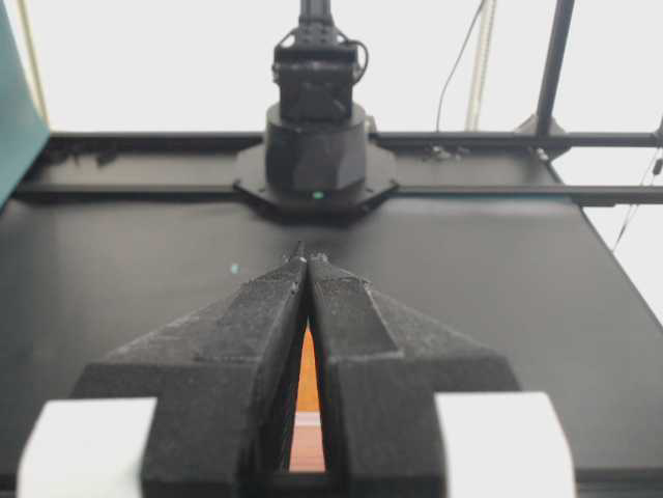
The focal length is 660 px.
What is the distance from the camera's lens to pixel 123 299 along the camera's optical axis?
0.585 meters

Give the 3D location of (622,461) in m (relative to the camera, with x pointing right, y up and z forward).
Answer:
(0.200, -0.143, 0.433)

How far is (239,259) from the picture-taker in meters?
0.643

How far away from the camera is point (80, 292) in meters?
0.595

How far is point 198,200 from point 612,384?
468 mm

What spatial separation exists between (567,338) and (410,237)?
0.654 ft

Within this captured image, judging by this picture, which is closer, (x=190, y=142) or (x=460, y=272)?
(x=460, y=272)

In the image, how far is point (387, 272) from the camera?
2.057 feet

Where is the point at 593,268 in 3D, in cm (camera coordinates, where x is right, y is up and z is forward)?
(26.5, -2.3, 63.8)

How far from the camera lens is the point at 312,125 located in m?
0.709

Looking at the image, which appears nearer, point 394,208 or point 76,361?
point 76,361

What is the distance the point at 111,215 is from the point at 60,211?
0.060m

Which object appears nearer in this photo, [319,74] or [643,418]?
[643,418]

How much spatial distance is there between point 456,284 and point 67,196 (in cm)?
45.3

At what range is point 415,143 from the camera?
0.900 meters

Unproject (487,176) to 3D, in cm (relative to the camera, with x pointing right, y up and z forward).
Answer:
(20.8, 8.4, 81.9)

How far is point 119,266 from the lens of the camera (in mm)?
633

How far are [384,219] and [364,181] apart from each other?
0.246 ft

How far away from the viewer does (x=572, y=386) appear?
49.5 cm

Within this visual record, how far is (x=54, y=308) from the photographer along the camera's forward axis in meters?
0.574

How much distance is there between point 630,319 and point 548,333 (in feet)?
0.268
